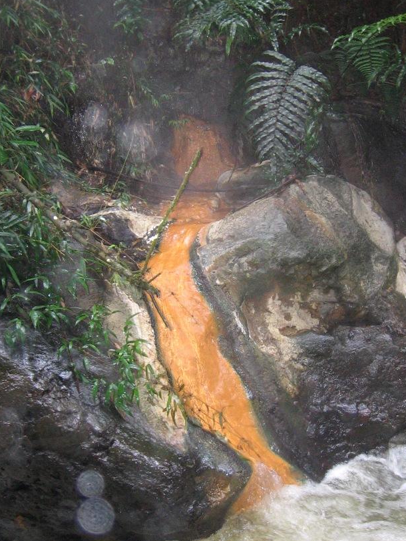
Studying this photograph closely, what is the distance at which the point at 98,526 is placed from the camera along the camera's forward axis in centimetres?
266

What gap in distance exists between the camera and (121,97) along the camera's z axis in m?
4.49

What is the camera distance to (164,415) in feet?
9.24

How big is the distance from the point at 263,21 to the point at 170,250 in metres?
2.04

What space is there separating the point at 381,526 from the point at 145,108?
13.2ft

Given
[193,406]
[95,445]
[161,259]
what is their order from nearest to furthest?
[95,445]
[193,406]
[161,259]

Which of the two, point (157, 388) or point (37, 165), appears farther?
point (37, 165)

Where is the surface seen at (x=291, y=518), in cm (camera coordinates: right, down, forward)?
(55, 153, 286)

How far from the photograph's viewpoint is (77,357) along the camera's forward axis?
2.77 metres

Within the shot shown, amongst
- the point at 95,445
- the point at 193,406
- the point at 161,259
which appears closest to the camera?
the point at 95,445

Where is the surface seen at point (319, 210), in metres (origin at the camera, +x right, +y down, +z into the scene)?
(0.91, -0.47, 3.65)

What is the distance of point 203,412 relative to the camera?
306 centimetres

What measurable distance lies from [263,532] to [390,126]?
3.59 metres

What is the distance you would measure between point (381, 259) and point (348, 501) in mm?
1794

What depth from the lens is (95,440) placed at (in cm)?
258

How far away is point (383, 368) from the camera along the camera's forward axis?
3.41 m

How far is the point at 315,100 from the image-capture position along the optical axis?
12.3ft

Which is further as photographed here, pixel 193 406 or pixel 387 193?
pixel 387 193

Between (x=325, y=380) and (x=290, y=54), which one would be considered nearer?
(x=325, y=380)

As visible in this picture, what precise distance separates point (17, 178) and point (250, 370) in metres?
2.06

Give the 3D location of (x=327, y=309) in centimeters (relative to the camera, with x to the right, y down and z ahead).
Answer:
(95, 30, 354)

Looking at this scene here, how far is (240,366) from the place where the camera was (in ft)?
11.0

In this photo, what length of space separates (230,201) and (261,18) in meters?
1.56
